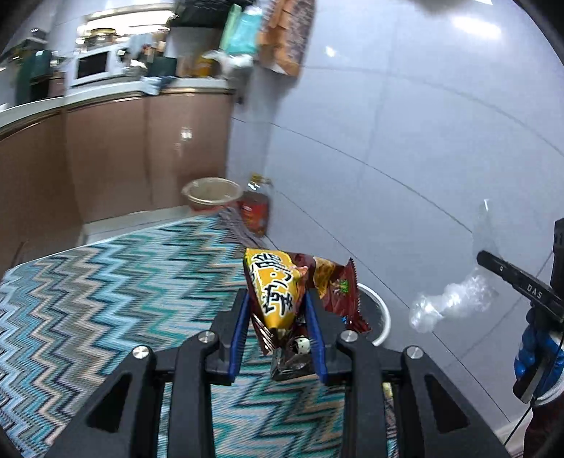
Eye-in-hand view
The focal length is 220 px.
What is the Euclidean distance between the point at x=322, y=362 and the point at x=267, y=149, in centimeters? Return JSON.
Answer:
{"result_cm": 114.5}
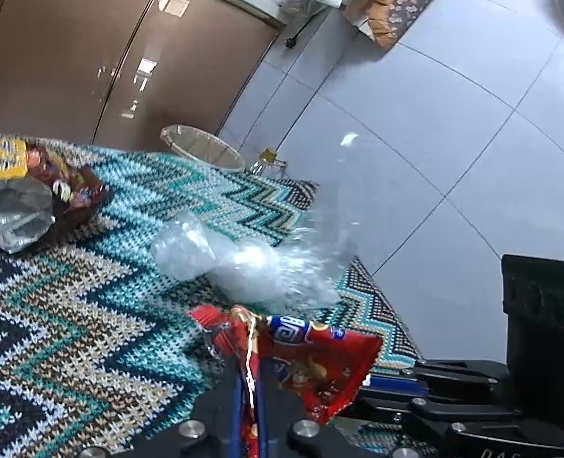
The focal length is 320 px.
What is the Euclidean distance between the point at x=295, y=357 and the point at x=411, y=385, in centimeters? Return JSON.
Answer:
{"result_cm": 7.4}
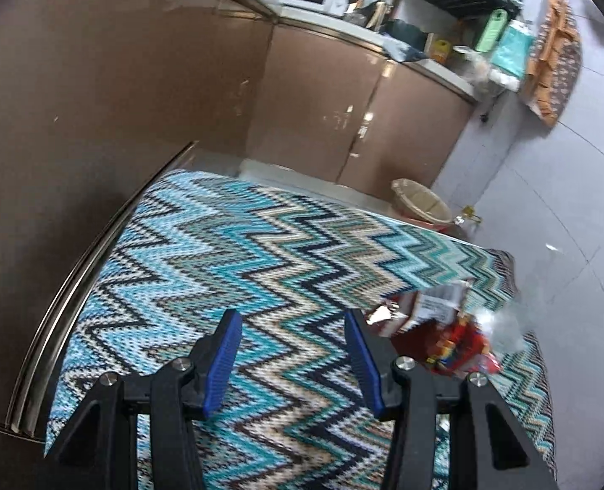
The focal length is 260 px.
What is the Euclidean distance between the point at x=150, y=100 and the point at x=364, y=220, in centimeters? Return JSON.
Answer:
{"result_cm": 33.1}
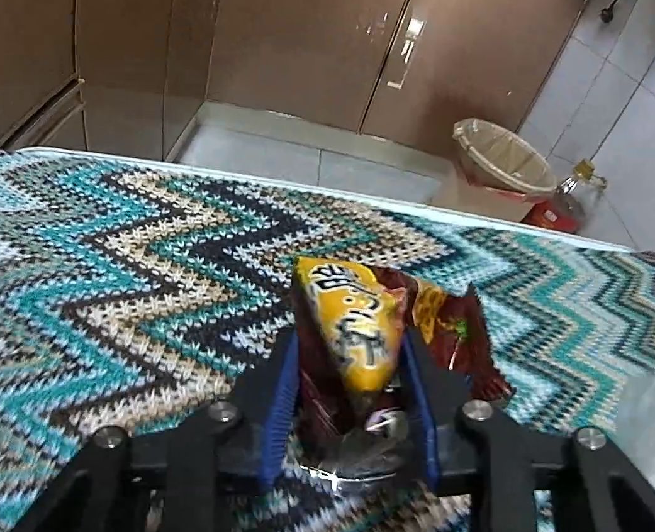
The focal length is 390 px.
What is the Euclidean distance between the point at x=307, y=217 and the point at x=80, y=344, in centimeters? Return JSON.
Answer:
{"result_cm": 12.6}
